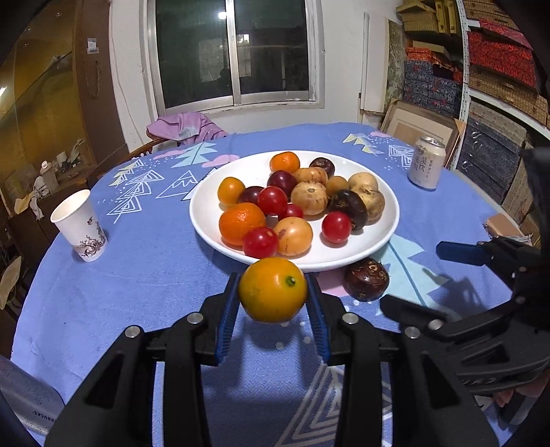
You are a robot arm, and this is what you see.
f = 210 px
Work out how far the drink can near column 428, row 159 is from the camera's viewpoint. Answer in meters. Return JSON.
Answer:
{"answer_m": 0.280}
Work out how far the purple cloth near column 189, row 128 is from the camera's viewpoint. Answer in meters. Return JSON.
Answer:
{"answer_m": 0.929}
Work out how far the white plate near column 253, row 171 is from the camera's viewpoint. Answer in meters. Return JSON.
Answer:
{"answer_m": 0.335}
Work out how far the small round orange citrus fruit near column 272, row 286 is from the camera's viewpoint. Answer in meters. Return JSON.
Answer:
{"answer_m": 0.098}
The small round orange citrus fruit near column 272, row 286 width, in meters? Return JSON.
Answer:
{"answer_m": 0.035}
